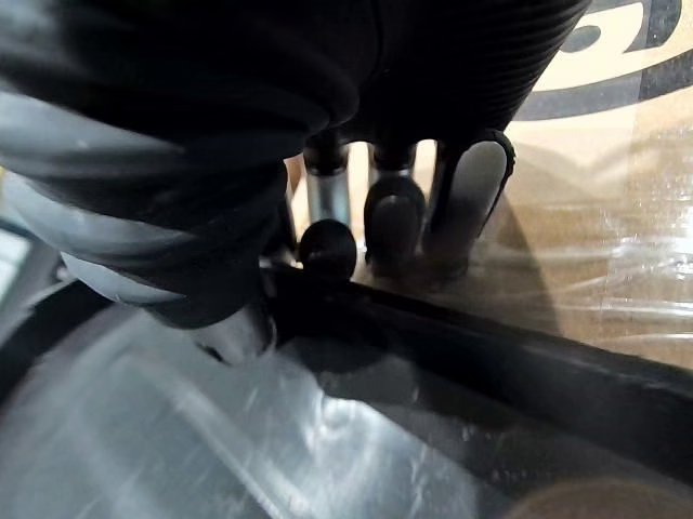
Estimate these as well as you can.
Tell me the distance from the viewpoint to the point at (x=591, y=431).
0.080 meters.
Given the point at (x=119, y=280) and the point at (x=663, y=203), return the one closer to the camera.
The point at (x=119, y=280).
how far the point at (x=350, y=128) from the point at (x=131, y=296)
0.070 meters.
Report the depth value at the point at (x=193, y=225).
0.061 meters.
